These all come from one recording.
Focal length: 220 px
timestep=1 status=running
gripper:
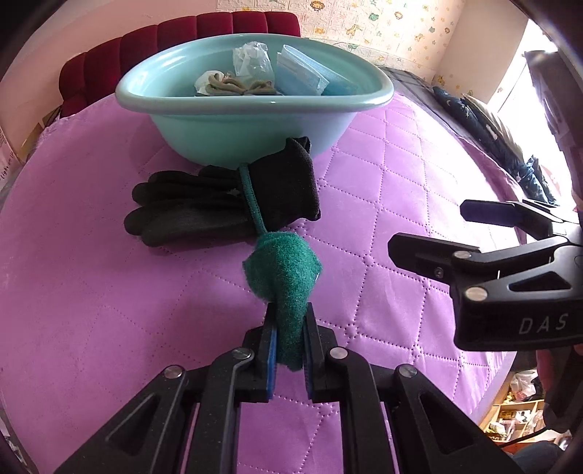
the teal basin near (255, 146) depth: 0.15 m
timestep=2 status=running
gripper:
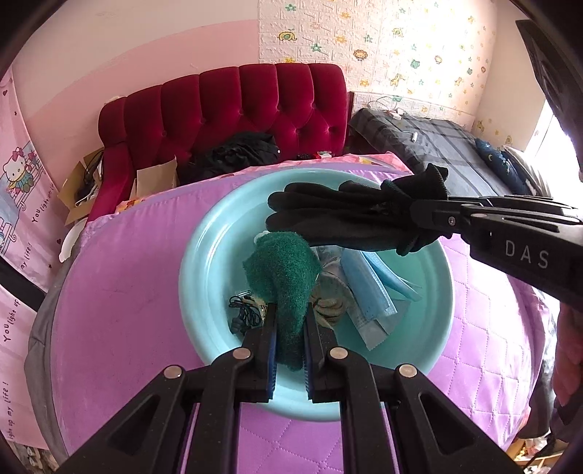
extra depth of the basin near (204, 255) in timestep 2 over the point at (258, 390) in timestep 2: 0.15 m
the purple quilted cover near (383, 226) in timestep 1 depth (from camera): 0.19 m
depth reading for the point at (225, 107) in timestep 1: 0.09 m
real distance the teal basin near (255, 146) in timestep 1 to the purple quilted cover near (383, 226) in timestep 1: 0.13 m
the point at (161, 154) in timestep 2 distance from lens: 0.84 m
